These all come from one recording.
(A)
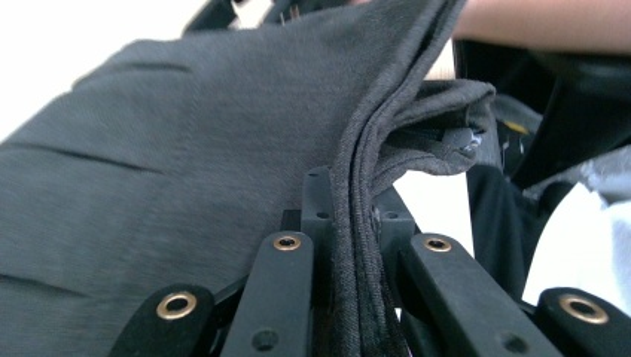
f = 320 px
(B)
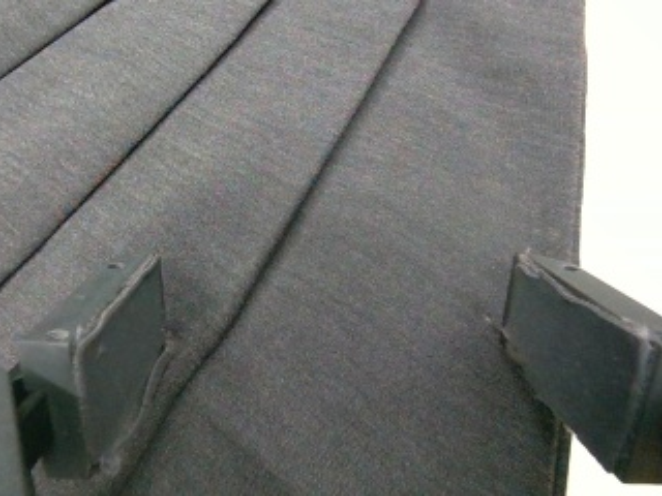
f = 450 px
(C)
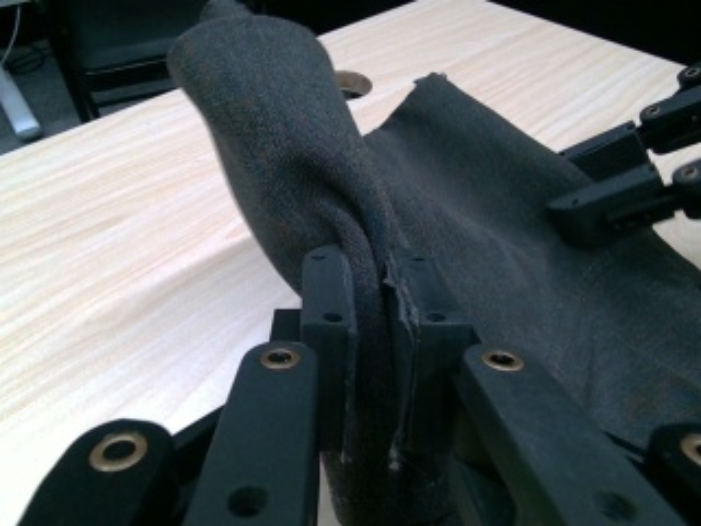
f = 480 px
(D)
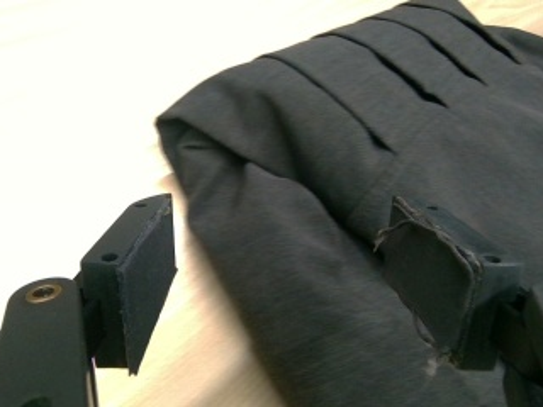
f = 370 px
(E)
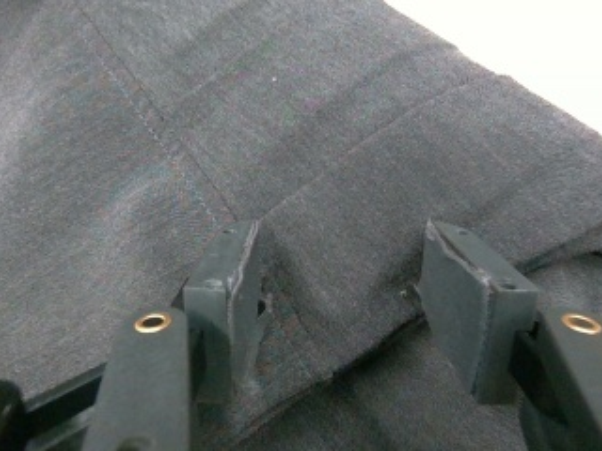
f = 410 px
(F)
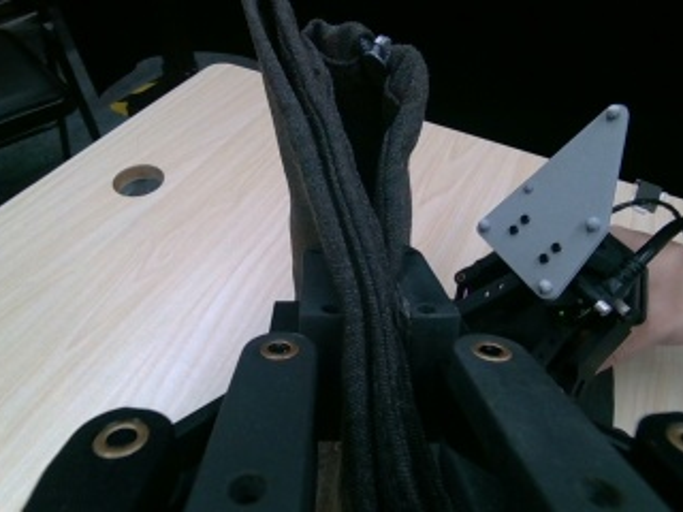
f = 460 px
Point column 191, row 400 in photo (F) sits 12 inches from the camera.
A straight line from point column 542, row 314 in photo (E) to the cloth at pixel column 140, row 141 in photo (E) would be 6 inches long.
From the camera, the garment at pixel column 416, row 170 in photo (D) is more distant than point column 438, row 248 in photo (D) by 3 inches.
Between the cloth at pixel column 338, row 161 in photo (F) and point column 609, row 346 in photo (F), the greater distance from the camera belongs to point column 609, row 346 in photo (F).
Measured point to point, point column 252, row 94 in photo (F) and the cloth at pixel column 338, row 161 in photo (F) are 20 inches apart.
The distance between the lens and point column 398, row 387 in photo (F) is 3 inches.
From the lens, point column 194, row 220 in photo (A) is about 7 inches away.
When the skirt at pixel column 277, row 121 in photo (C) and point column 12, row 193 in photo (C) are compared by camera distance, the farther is point column 12, row 193 in photo (C).
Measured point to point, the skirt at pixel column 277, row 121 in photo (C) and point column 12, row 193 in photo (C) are 10 inches apart.
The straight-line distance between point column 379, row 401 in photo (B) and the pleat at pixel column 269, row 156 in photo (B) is 3 inches.
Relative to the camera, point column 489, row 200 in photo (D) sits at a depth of 7 inches.
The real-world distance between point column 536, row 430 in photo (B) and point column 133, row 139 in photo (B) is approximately 5 inches.
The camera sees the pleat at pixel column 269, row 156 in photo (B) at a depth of 5 inches.
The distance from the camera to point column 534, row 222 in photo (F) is 9 inches.
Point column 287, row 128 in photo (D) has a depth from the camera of 7 inches.
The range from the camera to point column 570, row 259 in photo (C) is 9 inches.
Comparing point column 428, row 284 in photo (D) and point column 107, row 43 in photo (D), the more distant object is point column 107, row 43 in photo (D).
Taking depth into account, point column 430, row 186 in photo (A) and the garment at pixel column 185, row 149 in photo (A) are 6 inches apart.
